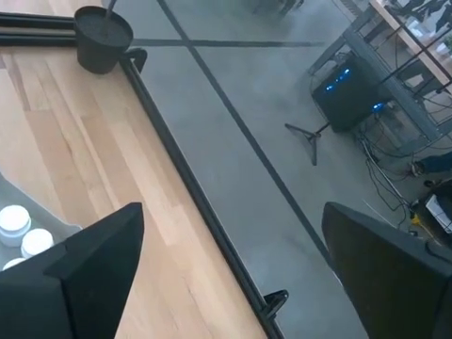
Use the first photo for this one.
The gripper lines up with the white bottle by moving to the left.
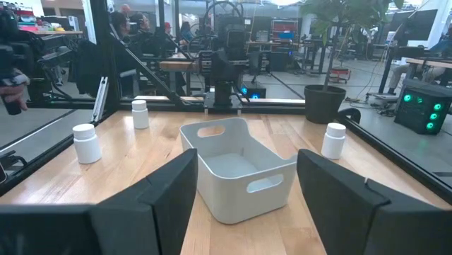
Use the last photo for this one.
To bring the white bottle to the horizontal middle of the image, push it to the right.
